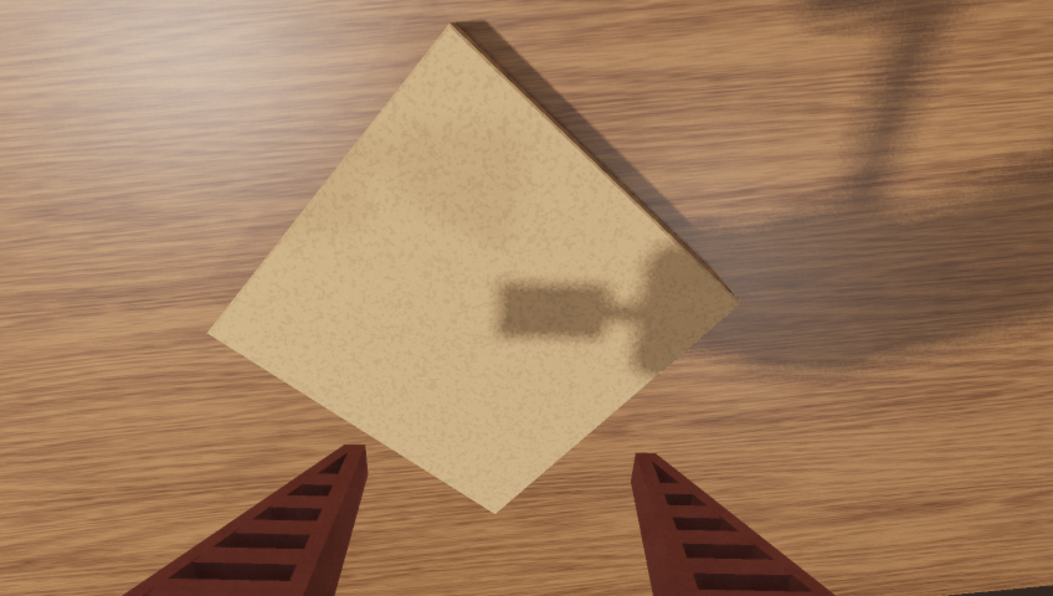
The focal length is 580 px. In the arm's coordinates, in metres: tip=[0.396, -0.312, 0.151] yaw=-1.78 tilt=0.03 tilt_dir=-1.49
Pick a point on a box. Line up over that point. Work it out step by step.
Box: at (473, 283)
Going straight down, the gripper lands at: (499, 312)
Offset right in the image ~ -0.010 m
Offset up in the image ~ 0.011 m
Image right, in the arm's axes = (cos(yaw), sin(yaw)) = (cos(-1.78), sin(-1.78)) = (-0.208, -0.978)
Image up, in the arm's axes = (-sin(yaw), cos(yaw)) = (0.978, -0.208)
Move = offset right * image right + offset up * image up = -0.010 * (-0.208, -0.978) + 0.011 * (0.978, -0.208) = (0.013, 0.007) m
New position = tip + move = (0.396, -0.312) + (0.013, 0.007) = (0.409, -0.305) m
Length of the move = sqrt(0.013**2 + 0.007**2) = 0.015 m
Lined up already (within 0.02 m)? 0.015 < 0.02, so yes
